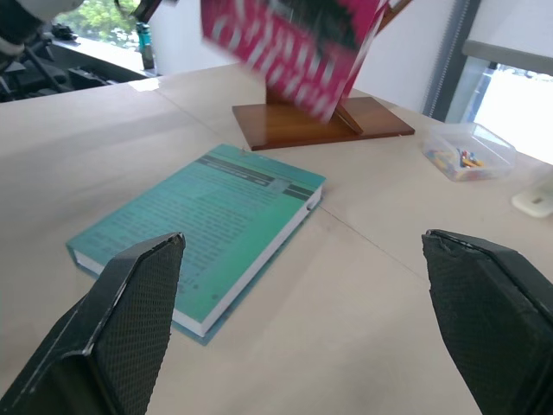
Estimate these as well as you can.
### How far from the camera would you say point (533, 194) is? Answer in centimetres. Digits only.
43.1

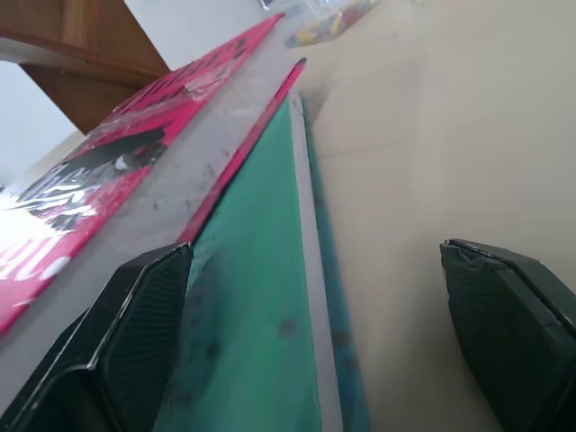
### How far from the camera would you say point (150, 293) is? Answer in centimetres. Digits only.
7.2

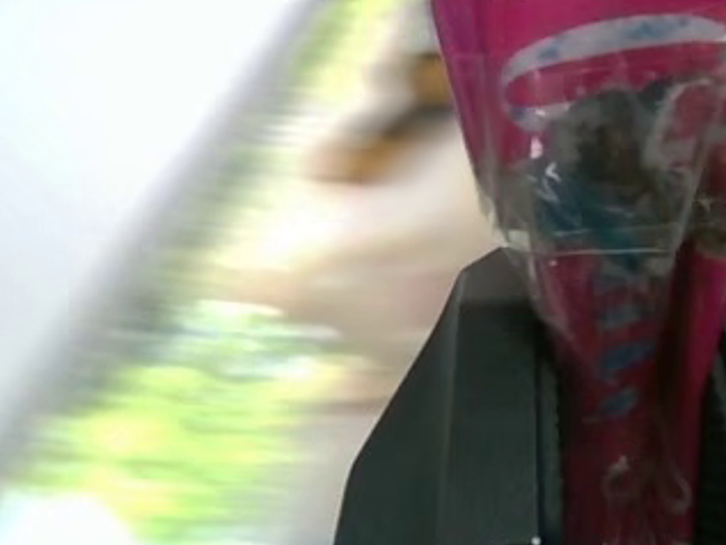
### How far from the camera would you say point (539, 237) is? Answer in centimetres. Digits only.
6.3

